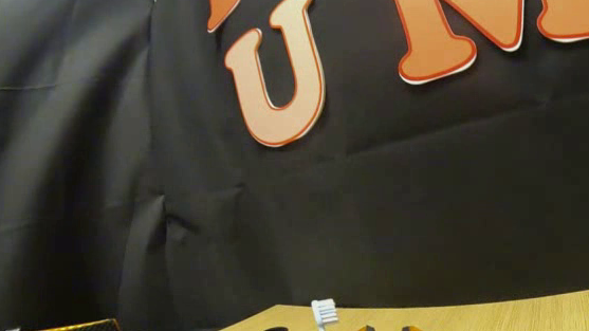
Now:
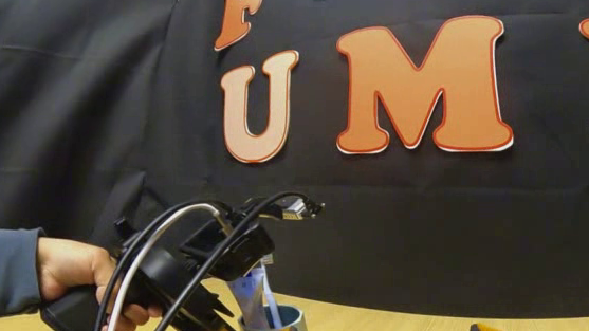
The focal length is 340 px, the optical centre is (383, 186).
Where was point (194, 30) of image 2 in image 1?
[180, 24]
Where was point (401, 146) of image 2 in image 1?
[496, 51]
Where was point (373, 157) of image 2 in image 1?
[459, 78]
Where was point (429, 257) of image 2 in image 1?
[586, 206]
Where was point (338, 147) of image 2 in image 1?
[404, 79]
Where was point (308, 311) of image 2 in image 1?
[420, 325]
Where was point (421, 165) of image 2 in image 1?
[534, 71]
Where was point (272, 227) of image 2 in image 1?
[340, 222]
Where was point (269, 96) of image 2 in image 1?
[287, 52]
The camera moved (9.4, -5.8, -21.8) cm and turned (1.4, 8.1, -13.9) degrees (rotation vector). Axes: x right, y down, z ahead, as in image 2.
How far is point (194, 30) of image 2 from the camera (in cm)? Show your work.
In image 1: (180, 24)
Lens distortion: too large to triangulate
Depth by eye ≈ 88.7 cm
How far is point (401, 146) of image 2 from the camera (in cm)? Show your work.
In image 1: (496, 51)
Lens distortion: too large to triangulate
Depth by eye ≈ 60.7 cm
